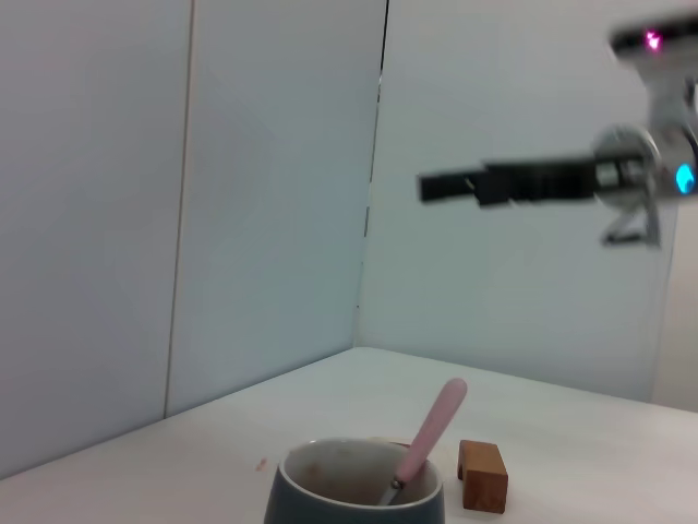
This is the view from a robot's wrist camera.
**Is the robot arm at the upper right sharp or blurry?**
Blurry

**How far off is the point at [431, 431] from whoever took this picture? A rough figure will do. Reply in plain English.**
The point at [431, 431] has a depth from the camera of 33 centimetres.

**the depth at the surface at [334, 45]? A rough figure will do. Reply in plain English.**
The distance from the camera to the surface at [334, 45] is 83 centimetres.

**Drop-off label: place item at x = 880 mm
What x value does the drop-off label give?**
The drop-off label gives an x value of 880 mm.

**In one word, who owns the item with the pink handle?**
Unknown

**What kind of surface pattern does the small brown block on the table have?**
It has a wood-like brown surface with no printed design.

